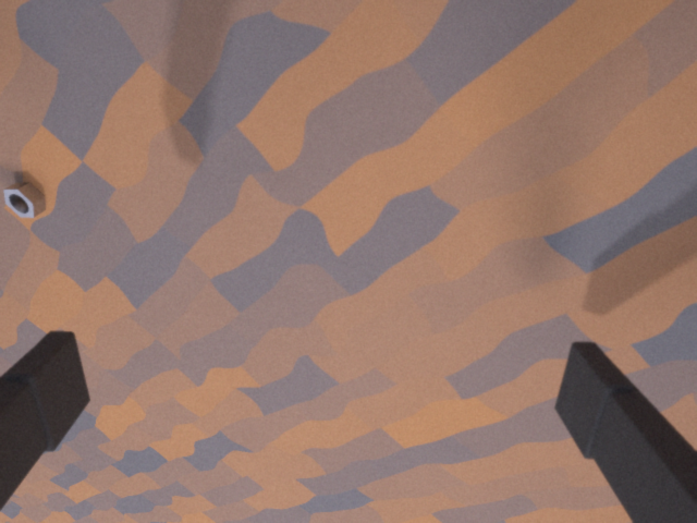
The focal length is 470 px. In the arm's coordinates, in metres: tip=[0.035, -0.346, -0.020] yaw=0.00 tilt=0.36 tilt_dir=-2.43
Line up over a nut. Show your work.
Nut: at (21, 204)
Spot straight below the gripper: (362, 281)
Gap right in the image ≈ -0.110 m
Gap up in the image ≈ 0.004 m
Image right, in the arm's axes = (cos(yaw), sin(yaw)) = (cos(0.00), sin(0.00)) = (1.000, 0.000)
Image up, in the arm's axes = (-sin(yaw), cos(yaw)) = (0.000, 1.000)
Move = gap right × image right + gap up × image up = -0.110 × (1.000, 0.000) + 0.004 × (0.000, 1.000) = (-0.110, 0.004) m
New position = tip + move = (0.035, -0.346) + (-0.110, 0.004) = (-0.075, -0.342) m
Distance to move = √((-0.110)² + 0.004²) = 0.110 m
Already lined up (within 0.02 m)? 0.110 ≥ 0.02, so no
